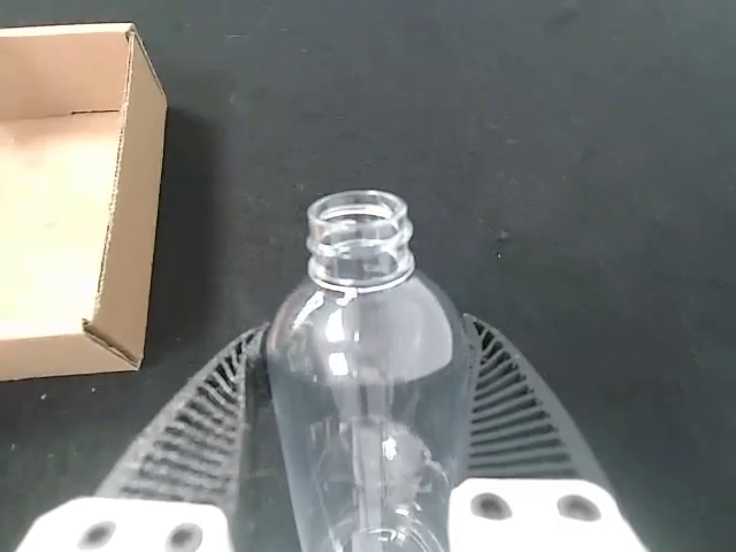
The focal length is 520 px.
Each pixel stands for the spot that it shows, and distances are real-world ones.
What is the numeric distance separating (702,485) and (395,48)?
0.863 feet

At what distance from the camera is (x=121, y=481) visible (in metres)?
0.085

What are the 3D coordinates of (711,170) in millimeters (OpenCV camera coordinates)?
(174, -50, 261)

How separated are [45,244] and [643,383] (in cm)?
28.2

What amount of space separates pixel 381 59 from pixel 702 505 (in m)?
0.265

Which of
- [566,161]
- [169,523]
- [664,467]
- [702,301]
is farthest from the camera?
[566,161]

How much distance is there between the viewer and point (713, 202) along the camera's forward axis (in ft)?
0.831

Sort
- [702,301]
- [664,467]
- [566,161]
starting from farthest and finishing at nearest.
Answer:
1. [566,161]
2. [702,301]
3. [664,467]

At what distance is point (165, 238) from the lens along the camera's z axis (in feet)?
0.841

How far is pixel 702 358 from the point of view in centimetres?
22.1

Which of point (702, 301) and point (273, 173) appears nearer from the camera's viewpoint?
point (702, 301)

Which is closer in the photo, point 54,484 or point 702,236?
point 54,484

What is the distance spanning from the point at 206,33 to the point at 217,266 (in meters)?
0.161

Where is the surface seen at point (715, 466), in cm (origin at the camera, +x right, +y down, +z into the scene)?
(13.7, 7.7, 20.3)

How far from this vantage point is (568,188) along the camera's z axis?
0.260m

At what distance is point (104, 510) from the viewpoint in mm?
79

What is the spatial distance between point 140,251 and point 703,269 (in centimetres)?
25.3

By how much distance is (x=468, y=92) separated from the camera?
29.0 centimetres

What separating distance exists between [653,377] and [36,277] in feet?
0.923

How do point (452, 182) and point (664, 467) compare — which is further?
point (452, 182)

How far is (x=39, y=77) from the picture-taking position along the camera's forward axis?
0.266 metres

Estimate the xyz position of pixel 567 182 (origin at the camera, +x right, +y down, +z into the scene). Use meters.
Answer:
(0.102, -0.044, 0.262)

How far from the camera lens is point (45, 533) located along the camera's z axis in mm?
75
